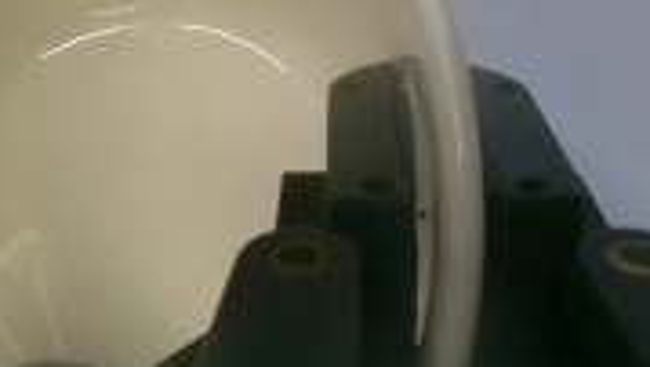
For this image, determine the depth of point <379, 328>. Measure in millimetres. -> about 72 mm
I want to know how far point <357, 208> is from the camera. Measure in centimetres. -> about 7.1 cm
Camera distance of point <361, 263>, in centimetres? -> about 7.0 cm
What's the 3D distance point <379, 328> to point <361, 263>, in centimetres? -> about 0.7 cm
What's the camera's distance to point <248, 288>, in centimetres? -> about 6.7 cm
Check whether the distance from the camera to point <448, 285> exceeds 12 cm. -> no
